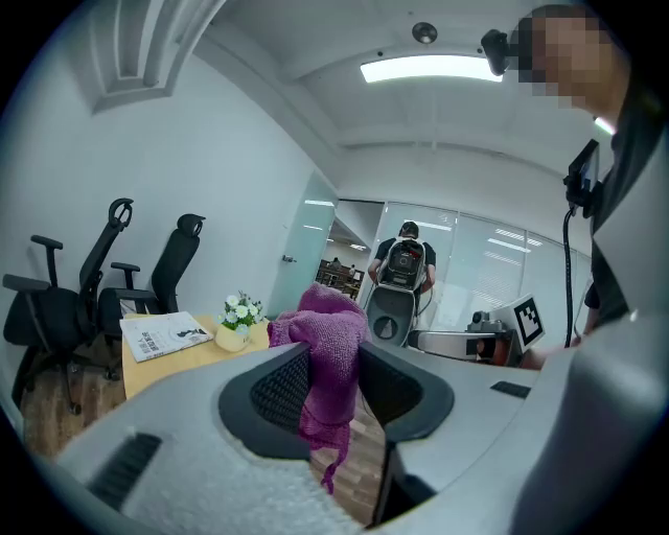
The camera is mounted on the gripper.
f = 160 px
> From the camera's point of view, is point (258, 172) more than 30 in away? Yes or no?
Yes.
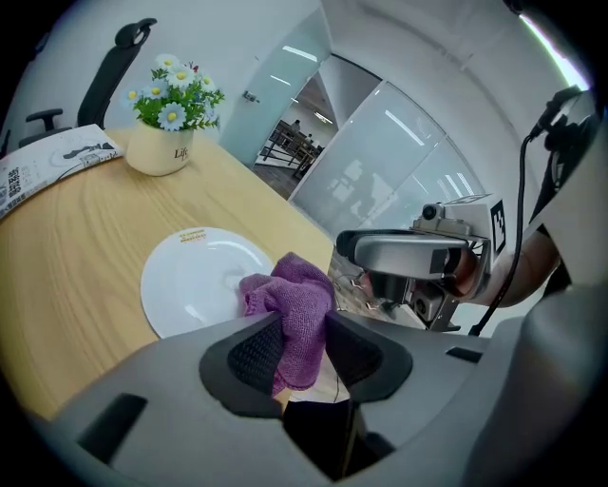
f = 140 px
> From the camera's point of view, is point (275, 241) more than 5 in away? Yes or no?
Yes.
